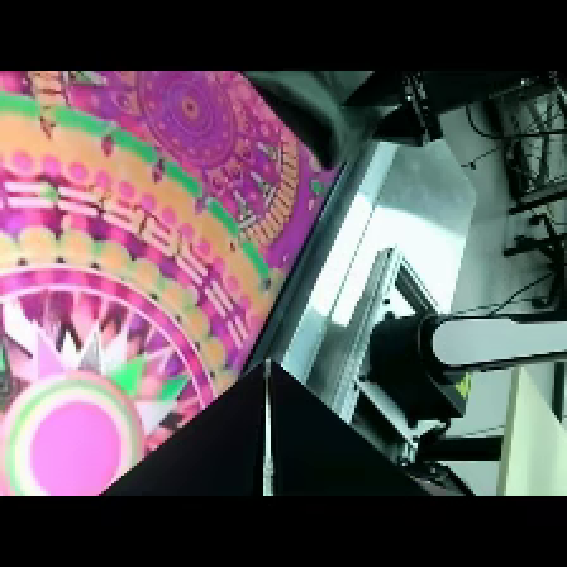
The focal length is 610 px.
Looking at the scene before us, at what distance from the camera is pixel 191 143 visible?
2.131 feet

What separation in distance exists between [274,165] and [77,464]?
42.3 centimetres

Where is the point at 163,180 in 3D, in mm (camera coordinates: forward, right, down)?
(611, -101, -113)

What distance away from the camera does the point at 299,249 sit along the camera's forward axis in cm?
75.6

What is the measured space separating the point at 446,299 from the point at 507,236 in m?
2.29

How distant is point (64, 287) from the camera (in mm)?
509

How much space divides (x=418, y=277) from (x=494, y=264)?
85.24 inches

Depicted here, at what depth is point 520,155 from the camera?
3.38 meters

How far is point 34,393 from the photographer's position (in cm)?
47.4

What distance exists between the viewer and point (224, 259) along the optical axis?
0.65 metres

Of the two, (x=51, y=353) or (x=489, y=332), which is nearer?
(x=51, y=353)

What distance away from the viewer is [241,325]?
0.66 m

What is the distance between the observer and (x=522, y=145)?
3.44 m

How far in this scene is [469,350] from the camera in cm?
68.7

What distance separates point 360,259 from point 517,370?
0.42 m

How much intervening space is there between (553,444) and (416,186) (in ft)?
1.72

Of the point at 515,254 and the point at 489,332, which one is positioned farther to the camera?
the point at 515,254

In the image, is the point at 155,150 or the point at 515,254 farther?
the point at 515,254

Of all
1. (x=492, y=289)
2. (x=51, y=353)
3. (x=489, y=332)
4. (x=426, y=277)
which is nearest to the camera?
(x=51, y=353)

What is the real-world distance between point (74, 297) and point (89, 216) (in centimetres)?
7.7

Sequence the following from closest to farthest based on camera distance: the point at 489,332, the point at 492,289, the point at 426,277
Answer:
the point at 489,332, the point at 426,277, the point at 492,289

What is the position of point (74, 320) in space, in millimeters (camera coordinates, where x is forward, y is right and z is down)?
(510, -159, 23)

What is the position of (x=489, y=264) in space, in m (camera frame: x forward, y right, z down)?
(2.841, 1.054, -0.135)
